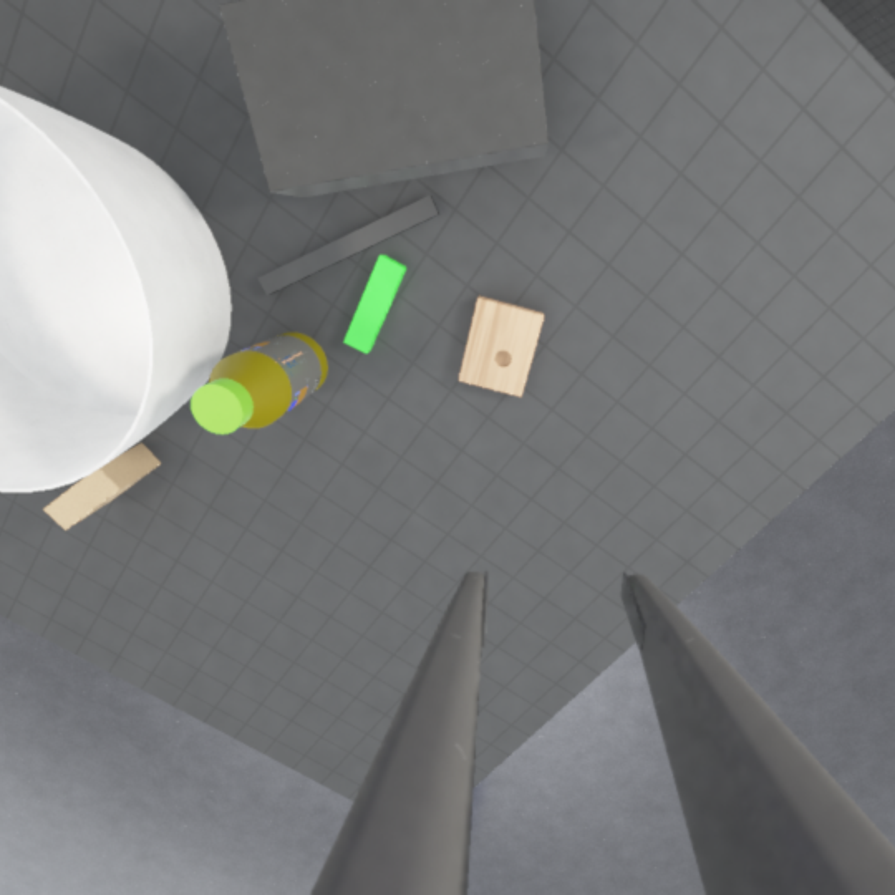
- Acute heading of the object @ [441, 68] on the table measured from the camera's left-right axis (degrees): 10
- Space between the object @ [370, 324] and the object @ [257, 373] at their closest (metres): 0.022
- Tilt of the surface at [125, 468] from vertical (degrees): 0
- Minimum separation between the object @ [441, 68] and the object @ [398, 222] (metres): 0.012
